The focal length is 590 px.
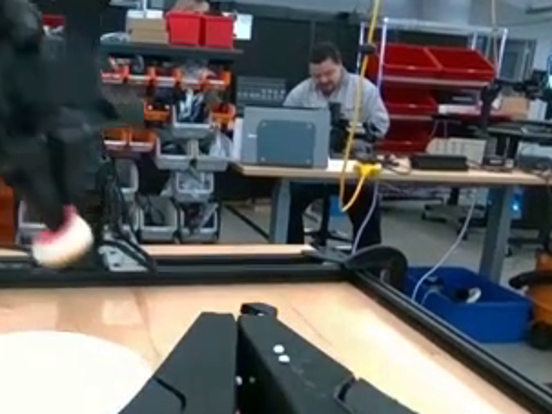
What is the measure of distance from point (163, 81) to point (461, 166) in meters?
1.382

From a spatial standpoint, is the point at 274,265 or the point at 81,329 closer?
the point at 81,329

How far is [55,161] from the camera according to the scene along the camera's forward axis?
1.320 feet

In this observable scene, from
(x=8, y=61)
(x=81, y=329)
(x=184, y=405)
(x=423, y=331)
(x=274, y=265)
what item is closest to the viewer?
(x=184, y=405)

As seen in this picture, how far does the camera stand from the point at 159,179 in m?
2.239

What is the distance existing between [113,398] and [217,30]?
6.395 ft

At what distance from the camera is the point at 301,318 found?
67.5cm

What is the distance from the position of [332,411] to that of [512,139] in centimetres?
374.8

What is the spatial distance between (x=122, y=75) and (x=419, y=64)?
2079 millimetres

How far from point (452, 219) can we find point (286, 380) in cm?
450.7

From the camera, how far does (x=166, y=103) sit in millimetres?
2183

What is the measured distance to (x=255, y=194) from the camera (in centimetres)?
254.4

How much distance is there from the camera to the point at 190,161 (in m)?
2.184

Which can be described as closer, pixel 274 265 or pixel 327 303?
pixel 327 303

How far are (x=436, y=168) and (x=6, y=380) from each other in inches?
96.06

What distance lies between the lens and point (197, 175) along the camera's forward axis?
2.211 metres

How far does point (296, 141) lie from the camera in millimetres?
2334

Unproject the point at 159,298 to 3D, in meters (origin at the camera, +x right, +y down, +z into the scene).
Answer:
(-0.140, 0.108, 0.687)

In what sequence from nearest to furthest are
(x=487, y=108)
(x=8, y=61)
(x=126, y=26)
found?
(x=8, y=61)
(x=126, y=26)
(x=487, y=108)

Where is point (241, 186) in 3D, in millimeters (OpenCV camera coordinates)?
(-155, -83, 2488)

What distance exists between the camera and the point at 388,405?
70 millimetres

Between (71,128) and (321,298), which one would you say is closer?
(71,128)

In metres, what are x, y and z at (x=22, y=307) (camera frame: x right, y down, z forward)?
(-0.278, 0.110, 0.609)
